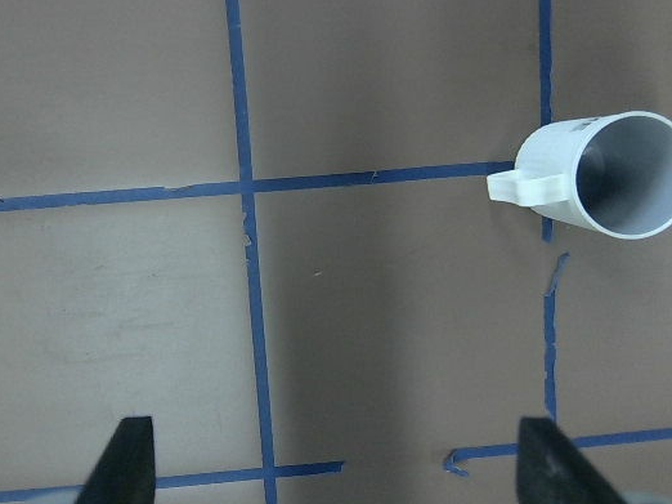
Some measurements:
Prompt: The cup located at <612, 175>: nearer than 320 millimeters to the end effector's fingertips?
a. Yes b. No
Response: b

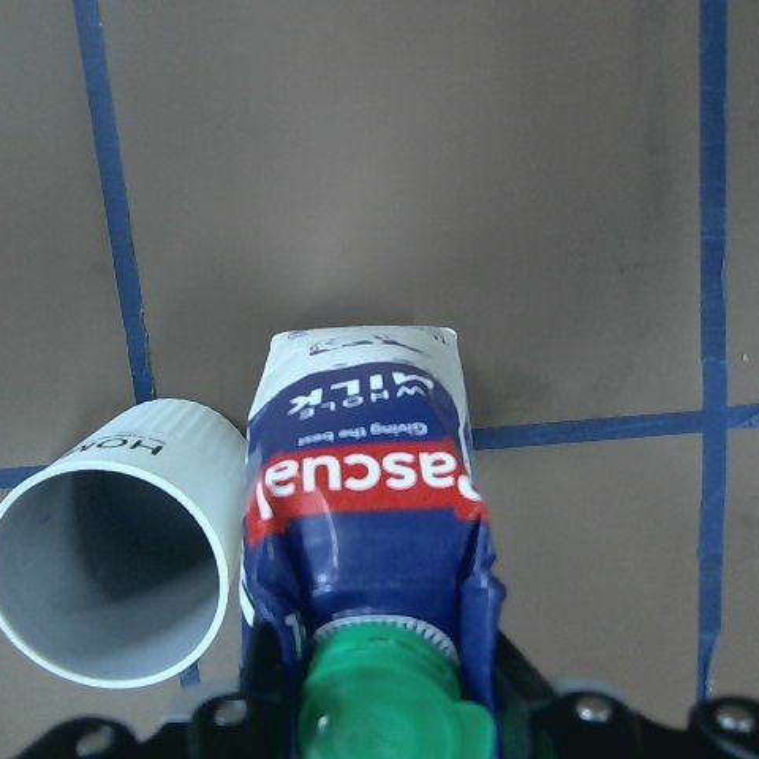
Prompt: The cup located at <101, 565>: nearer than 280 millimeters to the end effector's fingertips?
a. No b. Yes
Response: b

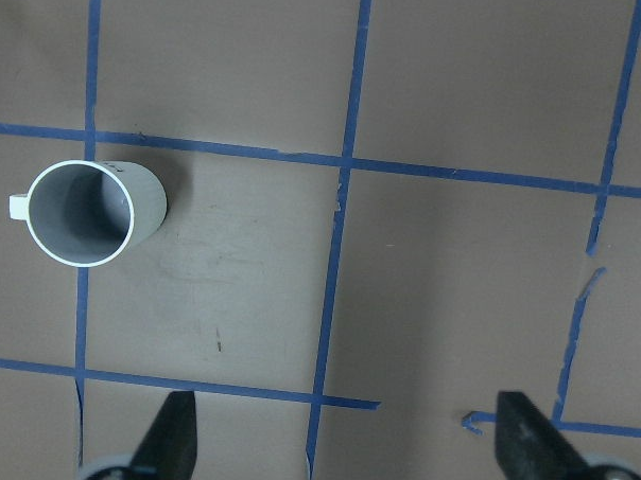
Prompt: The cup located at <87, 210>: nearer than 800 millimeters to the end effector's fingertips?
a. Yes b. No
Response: a

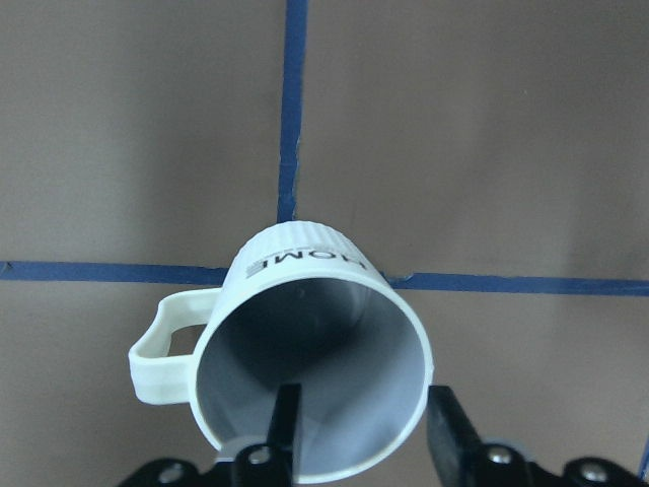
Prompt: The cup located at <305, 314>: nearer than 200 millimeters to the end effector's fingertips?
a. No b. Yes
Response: b

